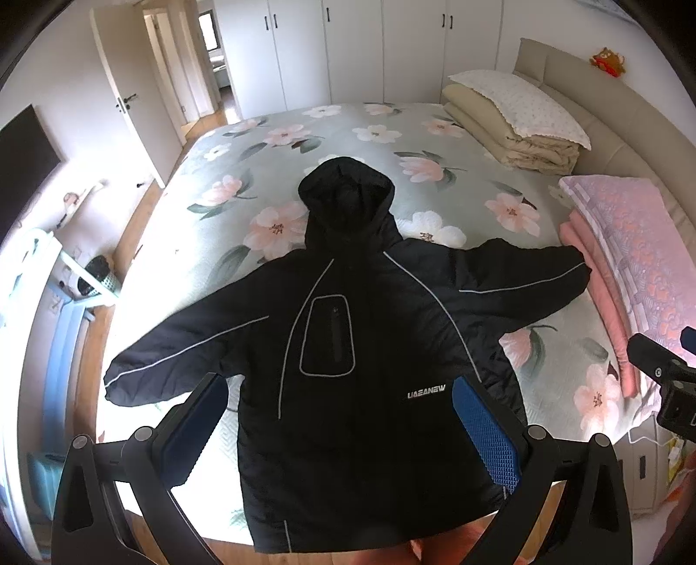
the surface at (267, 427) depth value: 442mm
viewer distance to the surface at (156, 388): 493mm
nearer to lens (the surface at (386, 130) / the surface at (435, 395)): the surface at (435, 395)
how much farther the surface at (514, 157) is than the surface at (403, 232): 169mm
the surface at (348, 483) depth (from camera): 388mm
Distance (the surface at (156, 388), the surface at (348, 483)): 469mm
